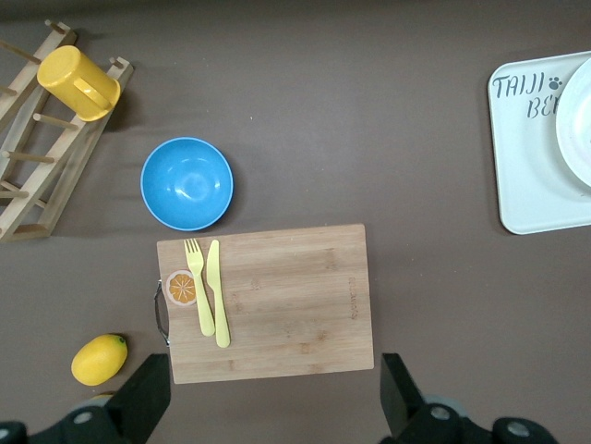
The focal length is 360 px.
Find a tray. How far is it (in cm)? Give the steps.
Position in the image: (536, 176)
Opposite edges: (538, 59), (553, 228)
Span in the image = √((553 − 538)² + (228 − 59)²) = 170 px
Real span ≈ 26.7 cm
Depth = focal length × real span ÷ span in the image = 360 × 26.7 ÷ 170 = 56.5 cm
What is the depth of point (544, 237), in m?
0.573
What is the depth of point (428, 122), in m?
0.560
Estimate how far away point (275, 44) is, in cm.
55.1
